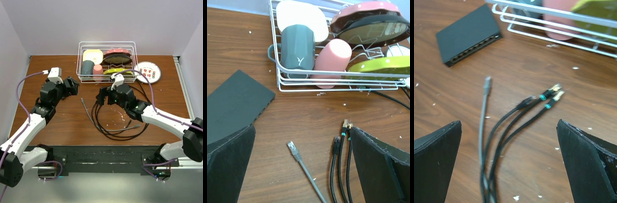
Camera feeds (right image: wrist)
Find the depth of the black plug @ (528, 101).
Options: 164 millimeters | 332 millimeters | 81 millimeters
332 millimeters
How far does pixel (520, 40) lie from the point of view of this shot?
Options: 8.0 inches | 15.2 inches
15.2 inches
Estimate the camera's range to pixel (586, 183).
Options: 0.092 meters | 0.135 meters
0.092 meters
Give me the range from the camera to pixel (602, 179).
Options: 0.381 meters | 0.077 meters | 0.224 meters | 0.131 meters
0.077 meters
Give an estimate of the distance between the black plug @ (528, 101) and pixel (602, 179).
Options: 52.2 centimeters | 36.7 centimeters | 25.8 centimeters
25.8 centimeters
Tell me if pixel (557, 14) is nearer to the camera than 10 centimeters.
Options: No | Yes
No
